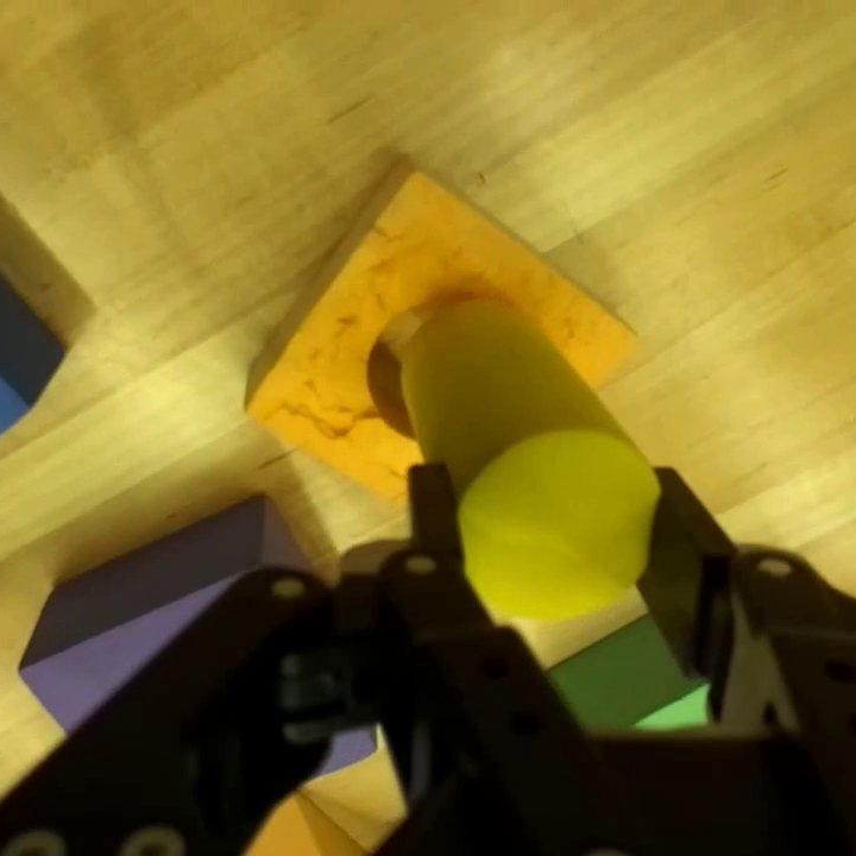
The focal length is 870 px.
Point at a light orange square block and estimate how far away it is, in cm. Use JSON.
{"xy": [428, 253], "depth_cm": 20.8}
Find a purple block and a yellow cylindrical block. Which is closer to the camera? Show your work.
Purple block: pixel (117, 610), depth: about 23.7 cm
Yellow cylindrical block: pixel (555, 483), depth: about 14.7 cm
Comparison: 14.7 < 23.7
Closer to the camera: yellow cylindrical block
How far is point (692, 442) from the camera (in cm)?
26.3
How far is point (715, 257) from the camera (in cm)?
23.8
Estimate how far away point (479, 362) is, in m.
0.175
